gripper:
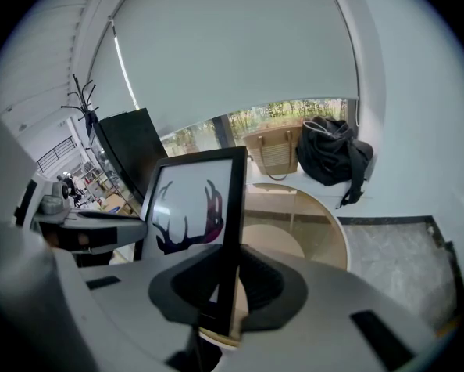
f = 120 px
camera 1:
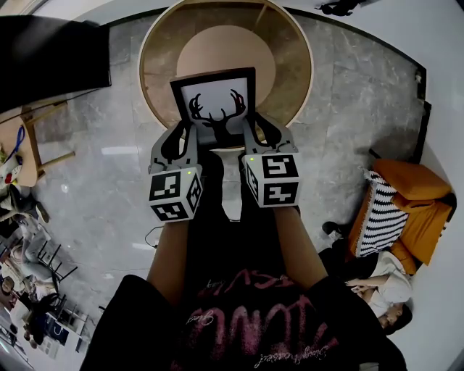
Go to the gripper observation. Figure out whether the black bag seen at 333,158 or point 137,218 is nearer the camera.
point 137,218
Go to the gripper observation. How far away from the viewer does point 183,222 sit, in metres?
0.13
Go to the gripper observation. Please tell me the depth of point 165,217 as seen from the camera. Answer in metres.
0.14
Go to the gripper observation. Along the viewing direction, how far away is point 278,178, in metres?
0.66
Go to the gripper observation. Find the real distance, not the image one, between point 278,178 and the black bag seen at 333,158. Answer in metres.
0.31
